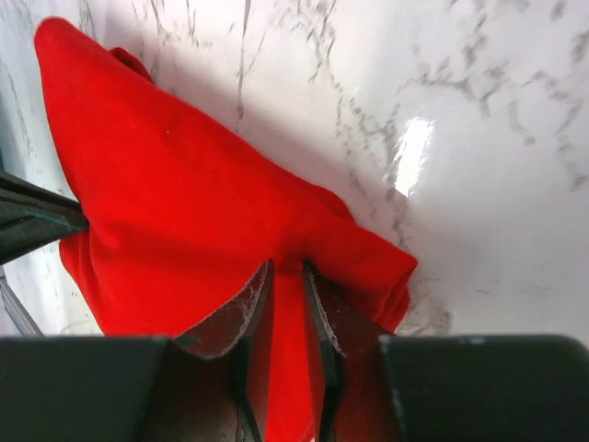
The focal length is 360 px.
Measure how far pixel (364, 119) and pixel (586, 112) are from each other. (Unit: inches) approx 2.4 inches
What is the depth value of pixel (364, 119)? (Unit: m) Maybe 0.126 meters.
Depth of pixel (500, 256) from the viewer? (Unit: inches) Depth: 4.3 inches.
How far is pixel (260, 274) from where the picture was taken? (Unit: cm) About 12.9 centimeters.
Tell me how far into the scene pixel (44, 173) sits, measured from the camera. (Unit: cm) Maybe 36.3 centimeters.
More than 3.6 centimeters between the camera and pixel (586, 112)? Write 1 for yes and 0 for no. 1
